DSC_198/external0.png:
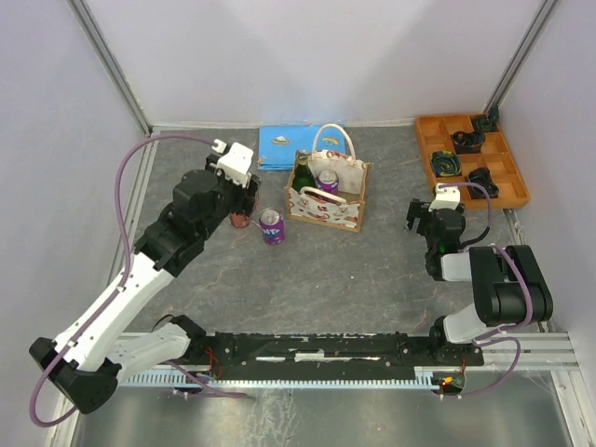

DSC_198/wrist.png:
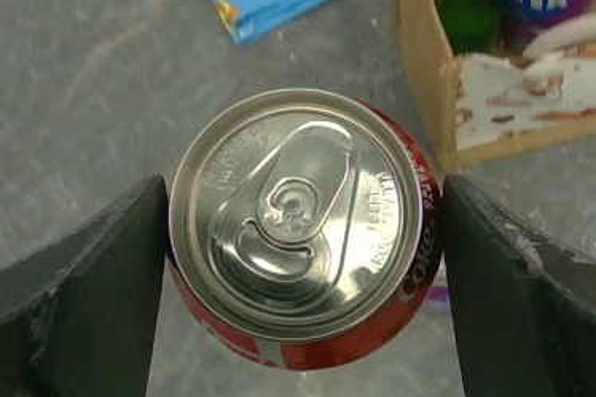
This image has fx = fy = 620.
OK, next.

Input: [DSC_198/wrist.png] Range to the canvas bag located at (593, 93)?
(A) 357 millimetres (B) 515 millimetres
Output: A
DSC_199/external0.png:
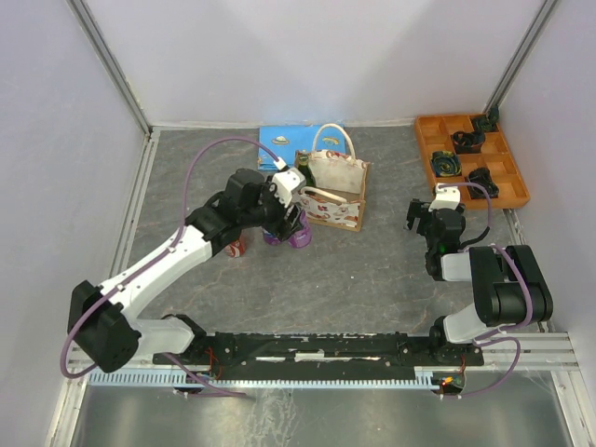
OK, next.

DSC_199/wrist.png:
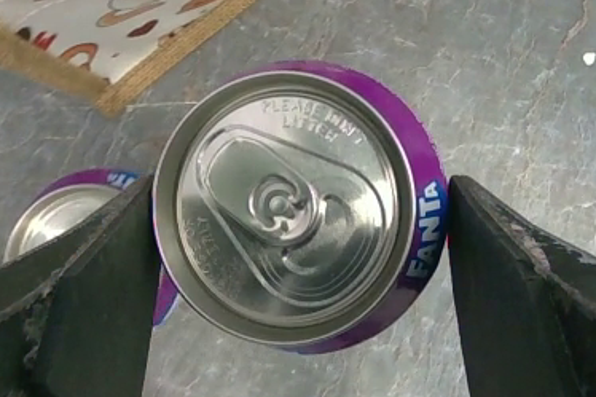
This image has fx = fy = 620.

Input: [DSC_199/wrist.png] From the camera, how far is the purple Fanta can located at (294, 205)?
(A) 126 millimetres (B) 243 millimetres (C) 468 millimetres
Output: A
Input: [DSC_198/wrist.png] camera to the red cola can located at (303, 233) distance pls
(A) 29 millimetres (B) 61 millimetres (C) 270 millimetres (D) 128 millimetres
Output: D
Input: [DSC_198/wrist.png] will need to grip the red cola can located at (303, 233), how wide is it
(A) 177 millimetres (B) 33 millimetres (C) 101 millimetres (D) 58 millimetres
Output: D
